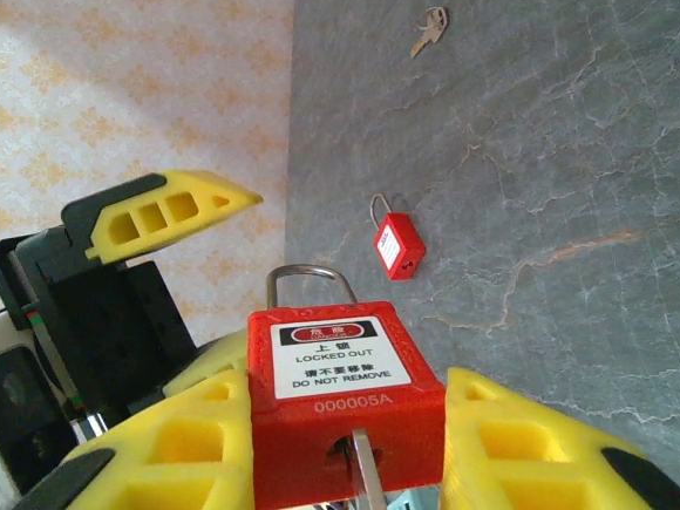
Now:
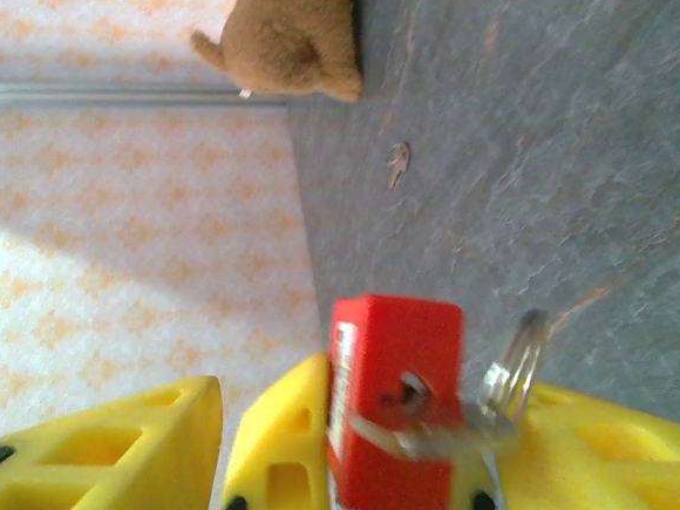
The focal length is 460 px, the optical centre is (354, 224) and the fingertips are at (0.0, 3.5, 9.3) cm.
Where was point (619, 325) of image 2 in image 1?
[633, 273]
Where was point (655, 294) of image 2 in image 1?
out of view
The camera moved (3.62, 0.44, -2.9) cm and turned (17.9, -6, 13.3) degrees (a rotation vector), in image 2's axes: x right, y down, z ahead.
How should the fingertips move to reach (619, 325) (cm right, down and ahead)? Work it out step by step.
Same point in image 1: (633, 273)
Lens distortion: small
Without the rotation = (633, 273) rotated by (-17.9, 6, -13.3) degrees = (748, 353)
Parallax in x = 748 - 619 = 129 px
Pixels from centre = 748 - 354 = 394 px
Depth = (focal length * move right - pixels from centre * move ahead) / parallax = (460 * 3.62 - 394 * (-2.9)) / 129 = (1665.2 - (-1142.6)) / 129 = 2807.8 / 129 = 21.8 cm
Right of the camera = (x - centre x) * depth / focal length = (619 - 354) * 21.8 / 460 = 12.6 cm
Down from the camera = (y - centre y) * depth / focal length = (325 - 224) * 21.8 / 460 = 4.8 cm
Offset = (right, down, depth) - fingertips = (12.6, 4.8, 21.8) - (0.0, 3.5, 9.3) = (12.6, 1.3, 12.5) cm
Between the fingers? no
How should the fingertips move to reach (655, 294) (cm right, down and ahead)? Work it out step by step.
Same point in image 1: out of view, so can't triangulate
Depth by eye ~ 20.0 cm
Right of the camera ~ 13.3 cm
Down from the camera ~ 3.1 cm
Offset = (right, down, depth) - fingertips = (13.3, 3.1, 20.0) - (0.0, 3.5, 9.3) = (13.3, -0.4, 10.7) cm
Between the fingers? no
